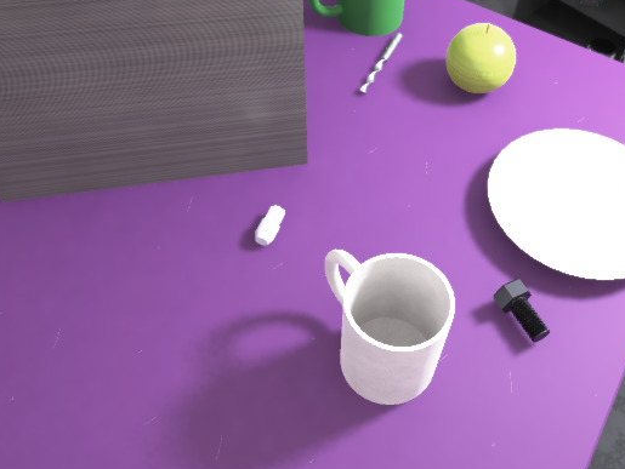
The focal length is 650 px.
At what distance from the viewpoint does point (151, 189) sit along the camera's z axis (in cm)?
57.8

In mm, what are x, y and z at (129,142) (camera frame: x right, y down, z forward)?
(-146, -74, 537)

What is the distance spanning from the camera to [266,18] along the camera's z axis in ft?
1.511

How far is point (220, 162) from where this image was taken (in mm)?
574

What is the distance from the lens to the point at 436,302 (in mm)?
440

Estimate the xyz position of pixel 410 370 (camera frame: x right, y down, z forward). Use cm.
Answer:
(6.3, 8.7, 41.4)

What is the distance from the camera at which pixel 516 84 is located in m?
0.652

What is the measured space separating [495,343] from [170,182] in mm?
308

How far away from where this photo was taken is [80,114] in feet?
1.661

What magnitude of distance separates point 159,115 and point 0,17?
0.126 meters

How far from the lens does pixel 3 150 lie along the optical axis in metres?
0.524

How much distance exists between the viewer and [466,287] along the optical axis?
51.6cm

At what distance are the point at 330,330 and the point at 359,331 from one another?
4.02 inches

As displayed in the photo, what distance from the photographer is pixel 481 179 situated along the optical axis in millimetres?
580

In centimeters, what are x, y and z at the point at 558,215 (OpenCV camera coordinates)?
(21.4, -1.7, 55.2)
